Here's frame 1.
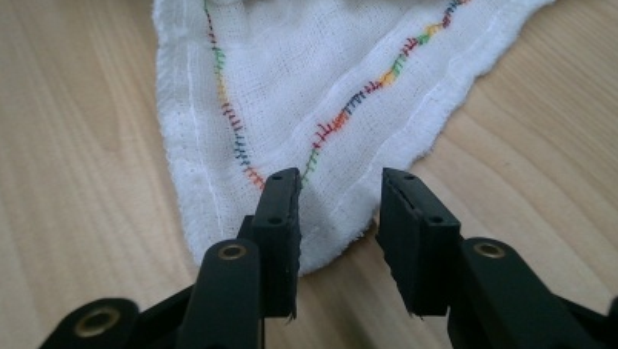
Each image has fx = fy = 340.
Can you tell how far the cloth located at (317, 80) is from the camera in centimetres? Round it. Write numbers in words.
Twelve centimetres.
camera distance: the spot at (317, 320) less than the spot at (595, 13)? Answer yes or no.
Yes.
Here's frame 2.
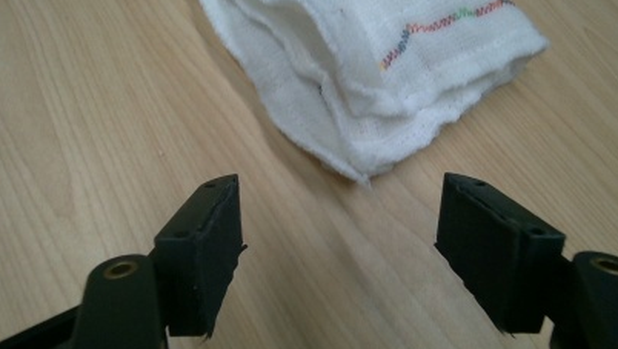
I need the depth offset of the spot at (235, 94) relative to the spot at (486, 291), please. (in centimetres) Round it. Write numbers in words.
Eight centimetres.
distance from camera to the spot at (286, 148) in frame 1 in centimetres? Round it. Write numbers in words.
Ten centimetres.
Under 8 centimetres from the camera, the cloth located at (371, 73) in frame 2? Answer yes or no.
No.
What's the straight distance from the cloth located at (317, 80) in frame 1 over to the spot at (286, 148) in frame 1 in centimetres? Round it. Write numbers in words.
Three centimetres.
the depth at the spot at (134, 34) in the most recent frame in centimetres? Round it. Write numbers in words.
Fifteen centimetres.
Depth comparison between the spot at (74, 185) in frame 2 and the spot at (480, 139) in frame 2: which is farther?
The spot at (480, 139) in frame 2.
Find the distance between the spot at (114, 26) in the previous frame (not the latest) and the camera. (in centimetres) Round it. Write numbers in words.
Fourteen centimetres.
